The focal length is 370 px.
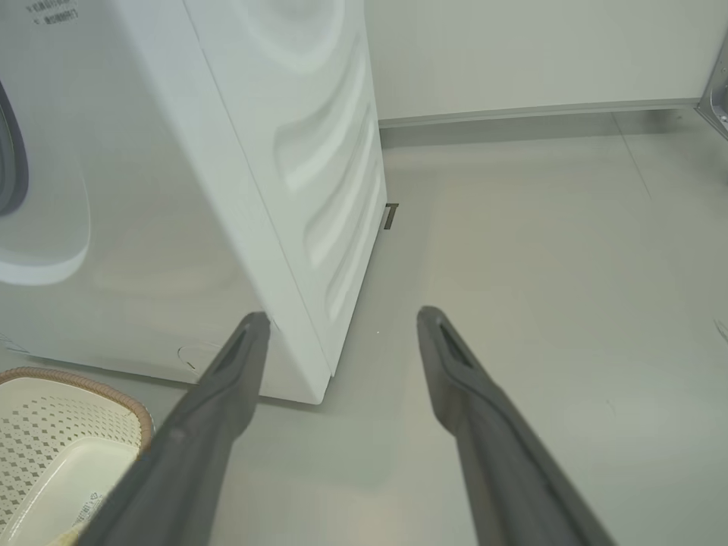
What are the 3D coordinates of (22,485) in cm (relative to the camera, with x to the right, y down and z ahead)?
(-43.8, 27.4, 44.3)

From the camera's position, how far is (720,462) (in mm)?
377

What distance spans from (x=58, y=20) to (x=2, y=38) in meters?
0.070

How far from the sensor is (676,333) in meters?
0.482

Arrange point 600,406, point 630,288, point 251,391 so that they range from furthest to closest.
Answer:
point 630,288 → point 600,406 → point 251,391

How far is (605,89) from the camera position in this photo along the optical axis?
74.6 cm

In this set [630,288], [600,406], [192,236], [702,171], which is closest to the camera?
[192,236]

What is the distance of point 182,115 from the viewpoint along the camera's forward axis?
208mm

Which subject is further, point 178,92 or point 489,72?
point 489,72

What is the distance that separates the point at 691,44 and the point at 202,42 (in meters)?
0.867

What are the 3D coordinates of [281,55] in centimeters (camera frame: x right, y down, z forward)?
(-6.7, -17.8, 30.0)

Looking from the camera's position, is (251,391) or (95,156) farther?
(95,156)

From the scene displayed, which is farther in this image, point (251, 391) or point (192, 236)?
point (192, 236)

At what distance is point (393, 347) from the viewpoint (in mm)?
523

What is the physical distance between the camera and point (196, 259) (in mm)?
279

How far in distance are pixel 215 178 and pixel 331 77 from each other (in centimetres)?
22.9

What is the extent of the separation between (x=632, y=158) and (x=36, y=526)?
44.23 inches

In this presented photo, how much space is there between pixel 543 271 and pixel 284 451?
1.475 ft

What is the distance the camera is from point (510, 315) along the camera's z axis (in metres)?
0.536

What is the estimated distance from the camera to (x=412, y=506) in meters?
0.386

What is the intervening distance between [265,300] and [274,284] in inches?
0.69

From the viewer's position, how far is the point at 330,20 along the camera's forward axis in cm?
38.5

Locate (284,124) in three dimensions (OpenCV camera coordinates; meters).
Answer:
(-0.068, -0.127, 0.318)
